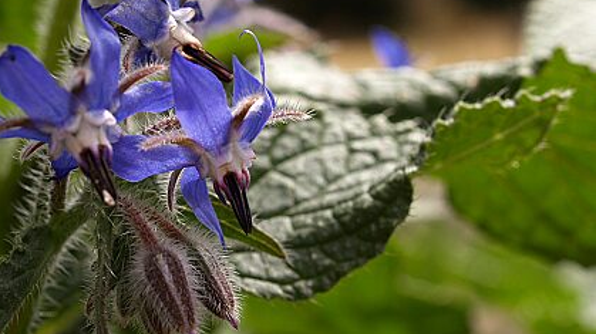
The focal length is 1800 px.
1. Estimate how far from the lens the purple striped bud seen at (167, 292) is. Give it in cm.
19
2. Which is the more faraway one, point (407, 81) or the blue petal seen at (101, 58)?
point (407, 81)
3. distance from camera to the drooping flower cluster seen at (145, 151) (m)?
0.18
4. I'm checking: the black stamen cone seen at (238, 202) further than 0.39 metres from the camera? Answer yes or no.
no
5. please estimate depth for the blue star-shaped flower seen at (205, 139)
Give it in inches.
7
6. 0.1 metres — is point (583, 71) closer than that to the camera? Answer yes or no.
no
